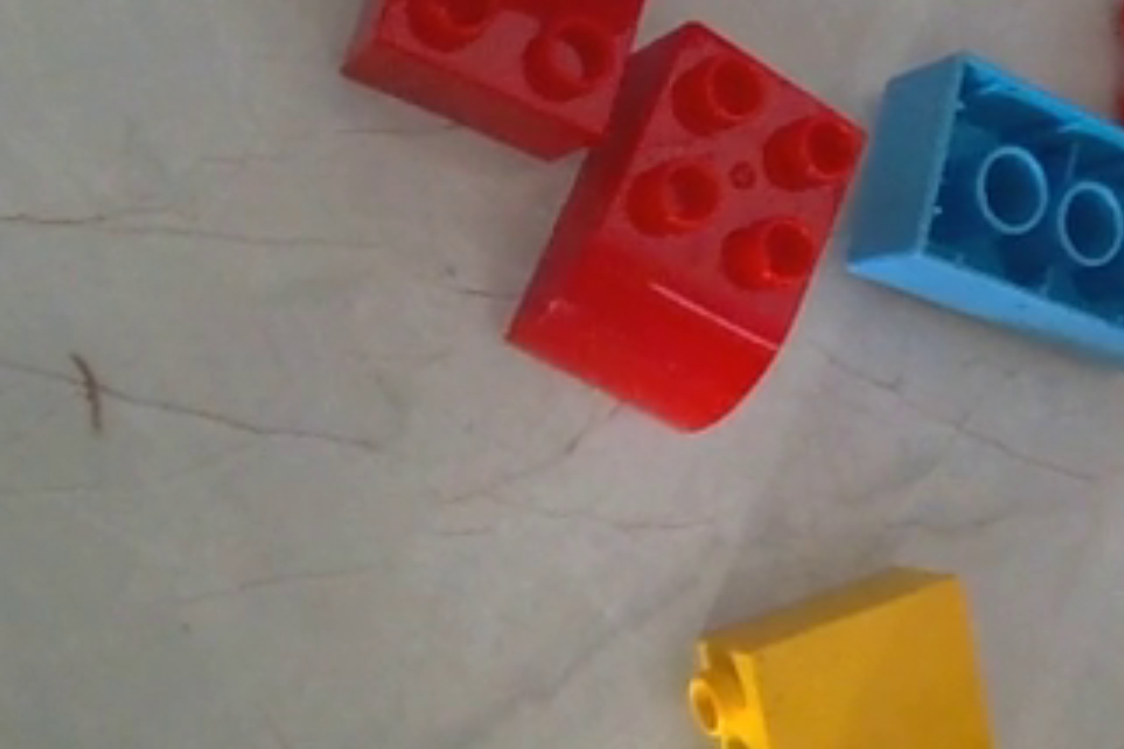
<question>If the blue brick at (1013, 208) got shoved toward the red lego at (695, 225), would it move to the right from the camera's view?</question>
<answer>no</answer>
<question>To separate the blue brick at (1013, 208) from the red lego at (695, 225) by inserting the gripper between them, on which side of the blue brick at (1013, 208) does it enter in the image, right or left?</question>
<answer>left</answer>
